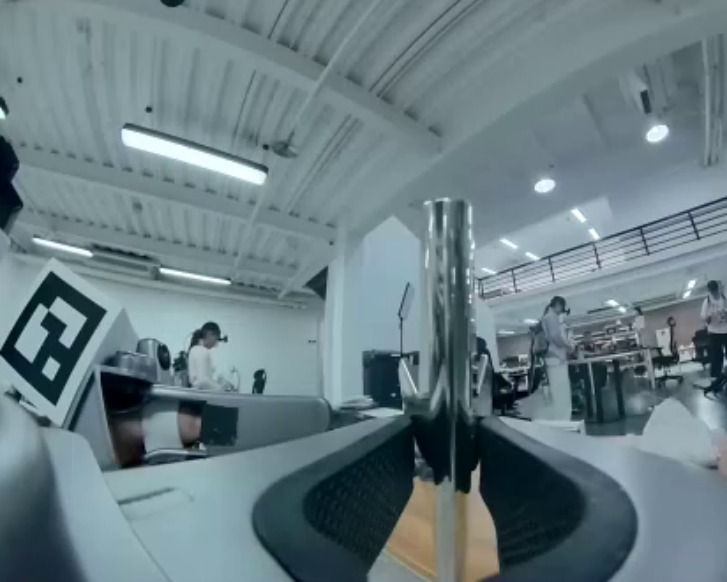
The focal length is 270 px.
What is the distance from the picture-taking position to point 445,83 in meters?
1.414

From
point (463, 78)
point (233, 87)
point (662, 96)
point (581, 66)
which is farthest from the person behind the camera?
point (662, 96)

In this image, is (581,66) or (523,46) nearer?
(581,66)

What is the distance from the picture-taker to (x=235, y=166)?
1.958 m

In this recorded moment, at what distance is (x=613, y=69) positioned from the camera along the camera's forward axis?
763 millimetres

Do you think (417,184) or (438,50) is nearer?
(438,50)

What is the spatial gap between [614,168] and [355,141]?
19.946 feet

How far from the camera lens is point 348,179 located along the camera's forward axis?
2517mm

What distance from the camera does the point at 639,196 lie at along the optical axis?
358.4cm

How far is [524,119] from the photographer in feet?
4.273

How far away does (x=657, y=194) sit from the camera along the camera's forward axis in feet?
10.558

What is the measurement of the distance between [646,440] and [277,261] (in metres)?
4.901

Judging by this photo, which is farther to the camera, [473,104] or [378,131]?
[378,131]

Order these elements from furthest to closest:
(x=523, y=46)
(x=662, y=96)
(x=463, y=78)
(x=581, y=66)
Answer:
(x=662, y=96)
(x=463, y=78)
(x=523, y=46)
(x=581, y=66)

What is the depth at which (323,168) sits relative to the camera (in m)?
2.392

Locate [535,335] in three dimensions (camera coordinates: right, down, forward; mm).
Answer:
(1857, 515, 2476)

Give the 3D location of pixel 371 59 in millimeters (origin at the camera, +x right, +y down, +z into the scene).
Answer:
(-44, -1400, 1344)

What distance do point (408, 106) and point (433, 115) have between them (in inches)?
7.64

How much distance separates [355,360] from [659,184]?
6.944 m

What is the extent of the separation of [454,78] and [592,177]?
561.5 cm

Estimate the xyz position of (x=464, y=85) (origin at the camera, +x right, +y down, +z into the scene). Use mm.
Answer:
(573, -1361, 1389)

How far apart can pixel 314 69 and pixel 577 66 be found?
1.542 metres

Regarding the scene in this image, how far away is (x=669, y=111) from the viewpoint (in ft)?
6.772
